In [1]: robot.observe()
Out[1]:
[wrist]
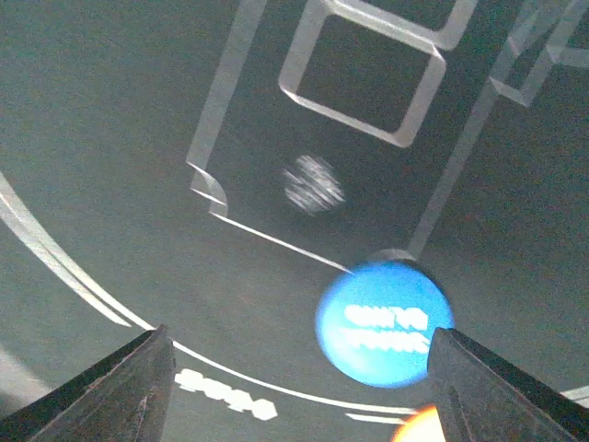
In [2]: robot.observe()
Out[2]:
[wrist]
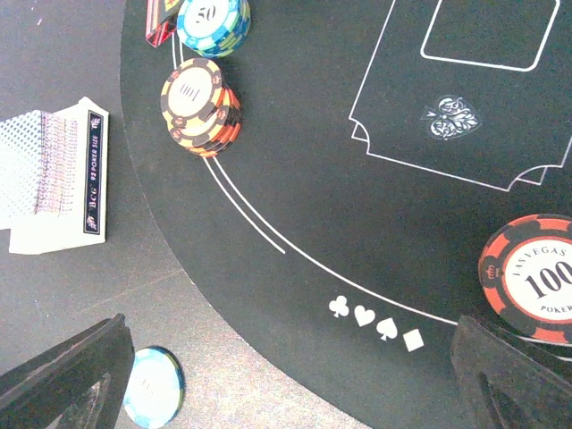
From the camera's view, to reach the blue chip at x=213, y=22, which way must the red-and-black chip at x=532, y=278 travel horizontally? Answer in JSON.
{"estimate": "left"}
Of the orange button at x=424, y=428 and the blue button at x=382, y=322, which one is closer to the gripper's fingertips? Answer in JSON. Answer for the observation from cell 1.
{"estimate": "blue button"}
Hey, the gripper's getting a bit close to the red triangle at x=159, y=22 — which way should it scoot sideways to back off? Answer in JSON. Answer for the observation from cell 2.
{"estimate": "right"}
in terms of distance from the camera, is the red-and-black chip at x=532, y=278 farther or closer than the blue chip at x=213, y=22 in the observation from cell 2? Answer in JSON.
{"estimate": "closer"}
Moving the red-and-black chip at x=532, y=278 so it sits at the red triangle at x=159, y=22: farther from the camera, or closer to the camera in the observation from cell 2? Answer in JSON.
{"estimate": "farther"}
